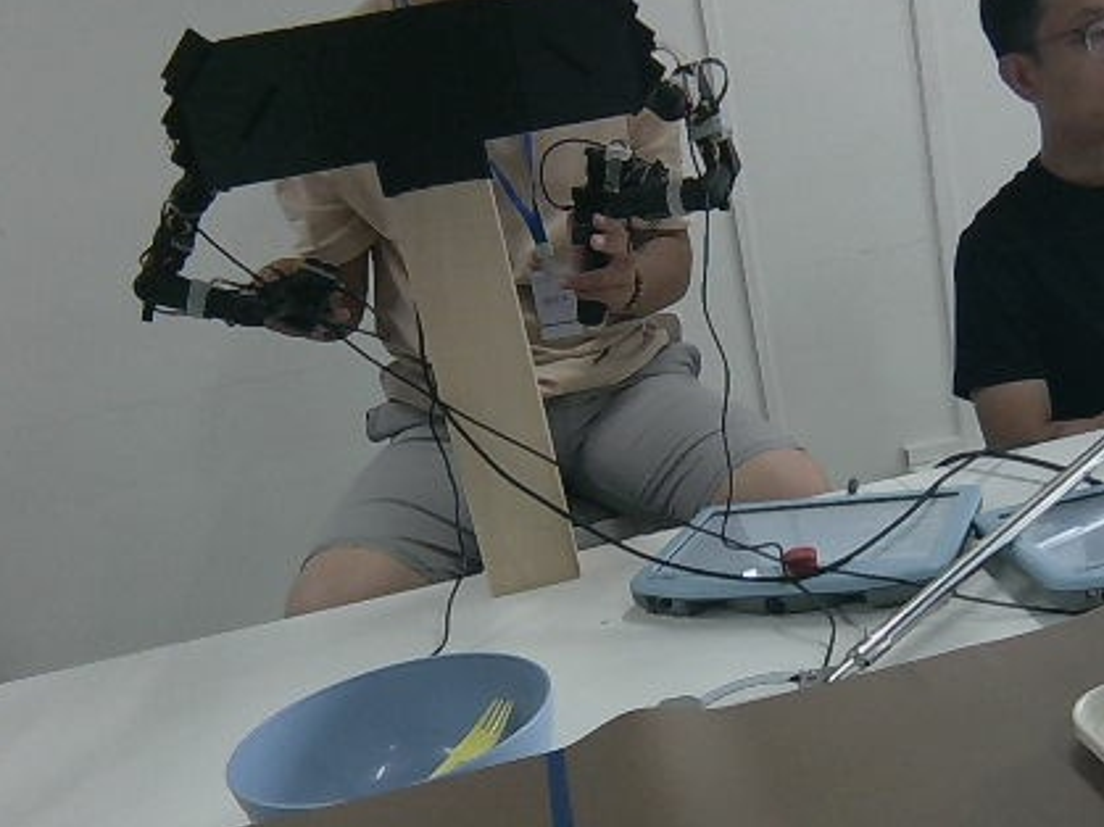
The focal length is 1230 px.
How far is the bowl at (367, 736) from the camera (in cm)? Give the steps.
Actual span ≈ 19.6 cm
Edges: (227, 769), (548, 688)
Span in pixels = √((548 - 227)² + (769 - 688)²) = 331 px
Distance from the camera = focal length · actual span / span in pixels = 1230 · 19.6 / 331 = 72.8 cm
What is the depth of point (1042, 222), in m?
1.562
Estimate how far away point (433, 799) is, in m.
0.628
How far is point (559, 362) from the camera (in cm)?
156.8
